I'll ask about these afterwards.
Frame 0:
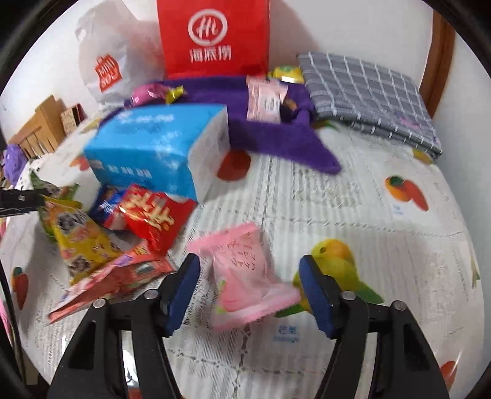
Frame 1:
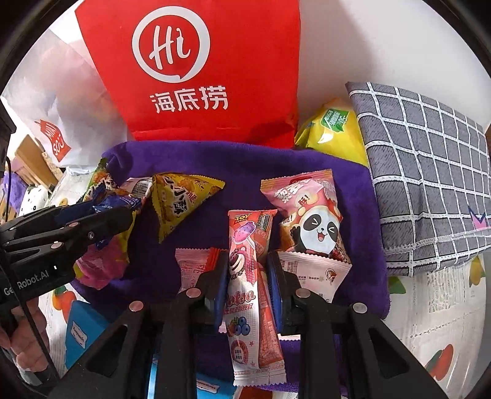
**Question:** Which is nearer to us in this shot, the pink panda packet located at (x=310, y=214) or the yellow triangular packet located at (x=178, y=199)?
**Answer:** the pink panda packet

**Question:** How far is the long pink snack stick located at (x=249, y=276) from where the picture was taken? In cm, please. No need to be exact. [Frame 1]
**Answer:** roughly 9 centimetres

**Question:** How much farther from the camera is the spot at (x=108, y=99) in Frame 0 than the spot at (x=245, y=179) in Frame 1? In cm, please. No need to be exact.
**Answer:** 13 centimetres

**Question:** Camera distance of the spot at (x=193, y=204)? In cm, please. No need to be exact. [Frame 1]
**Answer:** roughly 18 centimetres

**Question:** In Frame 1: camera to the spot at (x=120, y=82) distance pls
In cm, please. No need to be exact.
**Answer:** roughly 14 centimetres

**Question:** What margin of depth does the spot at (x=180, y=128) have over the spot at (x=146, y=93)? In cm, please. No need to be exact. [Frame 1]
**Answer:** roughly 4 centimetres

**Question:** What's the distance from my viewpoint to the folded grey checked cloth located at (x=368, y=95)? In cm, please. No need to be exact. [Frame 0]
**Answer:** roughly 28 centimetres

